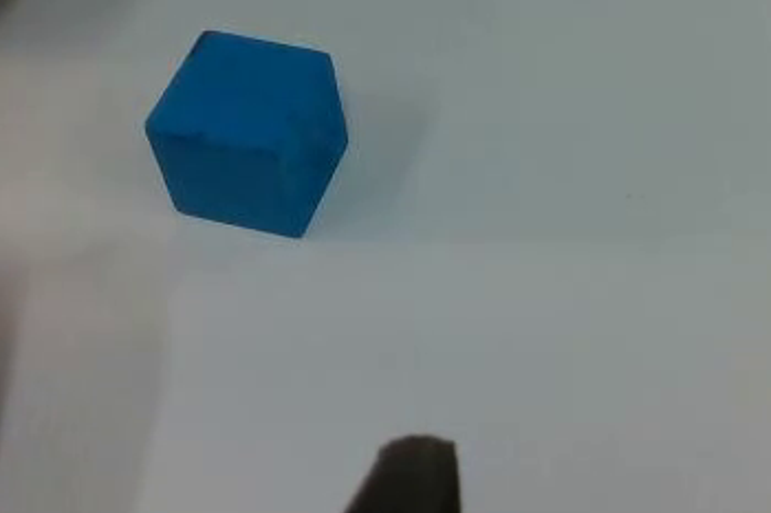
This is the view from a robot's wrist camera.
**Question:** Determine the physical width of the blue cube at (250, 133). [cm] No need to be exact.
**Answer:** 7 cm

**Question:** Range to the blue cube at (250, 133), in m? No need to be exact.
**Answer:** 0.45 m

